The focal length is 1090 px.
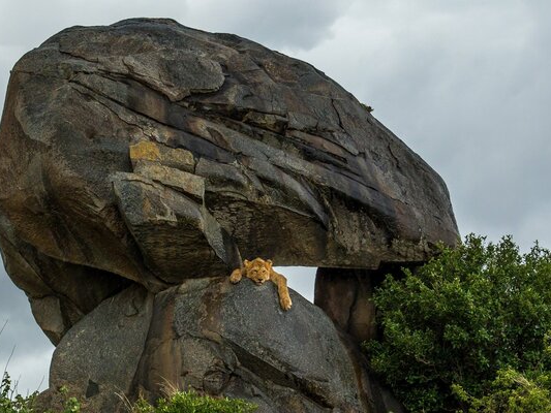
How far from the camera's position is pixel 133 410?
21.6 m

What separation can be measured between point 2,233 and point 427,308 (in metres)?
11.2

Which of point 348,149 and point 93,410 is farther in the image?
point 348,149

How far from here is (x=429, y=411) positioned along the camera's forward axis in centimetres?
2695

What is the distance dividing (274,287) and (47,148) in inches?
239

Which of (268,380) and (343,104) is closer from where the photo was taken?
(268,380)

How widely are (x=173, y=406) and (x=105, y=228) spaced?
18.2 ft

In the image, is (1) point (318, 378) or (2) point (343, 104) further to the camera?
(2) point (343, 104)

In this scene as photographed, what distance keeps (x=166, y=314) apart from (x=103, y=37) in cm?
705

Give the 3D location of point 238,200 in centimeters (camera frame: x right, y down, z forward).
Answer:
(-87, -13, 2536)

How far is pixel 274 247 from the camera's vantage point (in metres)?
26.7

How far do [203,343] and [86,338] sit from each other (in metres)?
3.85

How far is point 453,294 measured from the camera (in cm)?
2652

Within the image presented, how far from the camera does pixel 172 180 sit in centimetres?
2397

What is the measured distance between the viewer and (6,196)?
2513cm

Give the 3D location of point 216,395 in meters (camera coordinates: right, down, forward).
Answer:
(-1.27, 4.09, 23.42)

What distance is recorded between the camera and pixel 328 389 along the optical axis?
81.8ft

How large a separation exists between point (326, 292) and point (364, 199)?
3.49 meters

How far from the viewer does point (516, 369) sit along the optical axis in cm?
2606

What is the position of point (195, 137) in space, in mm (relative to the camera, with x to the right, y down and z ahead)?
(-1871, -1616, 25539)

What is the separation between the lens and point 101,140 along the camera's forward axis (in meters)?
24.4
